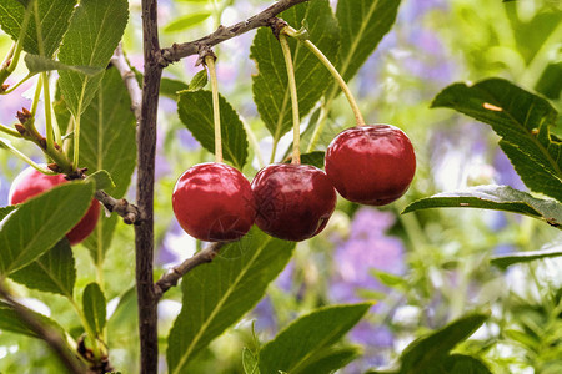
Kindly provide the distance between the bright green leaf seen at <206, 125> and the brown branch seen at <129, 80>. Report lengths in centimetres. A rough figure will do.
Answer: About 3 cm.
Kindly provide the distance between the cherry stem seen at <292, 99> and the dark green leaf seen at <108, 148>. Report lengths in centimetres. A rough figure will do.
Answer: About 6 cm.
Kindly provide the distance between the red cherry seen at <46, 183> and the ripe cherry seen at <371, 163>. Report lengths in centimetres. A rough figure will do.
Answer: About 8 cm.
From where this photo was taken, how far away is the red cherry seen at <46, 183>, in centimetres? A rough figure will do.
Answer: About 25 cm.
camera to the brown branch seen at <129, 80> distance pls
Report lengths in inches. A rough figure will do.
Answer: About 10 in.
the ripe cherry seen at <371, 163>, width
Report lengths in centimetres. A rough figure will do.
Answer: About 2 cm.
